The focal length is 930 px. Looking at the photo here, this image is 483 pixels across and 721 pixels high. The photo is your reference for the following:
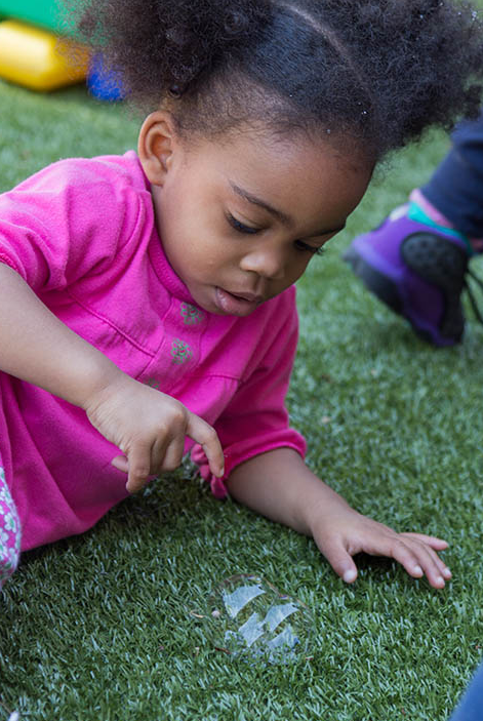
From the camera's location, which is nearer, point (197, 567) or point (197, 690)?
point (197, 690)

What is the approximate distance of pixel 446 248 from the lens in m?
2.23

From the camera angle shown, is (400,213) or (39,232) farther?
(400,213)

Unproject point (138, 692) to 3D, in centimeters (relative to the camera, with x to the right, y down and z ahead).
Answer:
(-12, 40, 112)

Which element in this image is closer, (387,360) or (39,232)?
(39,232)

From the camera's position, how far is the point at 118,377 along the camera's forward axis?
1159mm

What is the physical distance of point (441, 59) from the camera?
140 centimetres

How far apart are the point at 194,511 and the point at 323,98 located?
2.30 ft

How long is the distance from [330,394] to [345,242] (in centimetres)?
85

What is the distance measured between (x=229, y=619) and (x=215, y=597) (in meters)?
0.06

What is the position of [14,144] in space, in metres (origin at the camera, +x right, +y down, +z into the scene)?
(-0.73, -0.70, 2.99)

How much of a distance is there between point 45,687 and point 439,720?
0.48 metres

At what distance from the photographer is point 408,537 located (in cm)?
145

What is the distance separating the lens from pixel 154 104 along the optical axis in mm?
1382

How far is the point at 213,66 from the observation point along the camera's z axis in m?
1.29

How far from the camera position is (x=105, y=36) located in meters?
1.38

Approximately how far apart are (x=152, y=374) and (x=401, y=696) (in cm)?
57

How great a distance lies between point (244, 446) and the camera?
1.63m

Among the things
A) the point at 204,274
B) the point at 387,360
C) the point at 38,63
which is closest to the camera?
the point at 204,274

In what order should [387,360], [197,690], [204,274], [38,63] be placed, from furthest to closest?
[38,63] > [387,360] > [204,274] > [197,690]

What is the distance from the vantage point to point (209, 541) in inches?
57.4

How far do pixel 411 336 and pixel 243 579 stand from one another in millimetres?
1144

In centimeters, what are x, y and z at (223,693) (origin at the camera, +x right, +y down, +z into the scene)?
(-2, 40, 113)
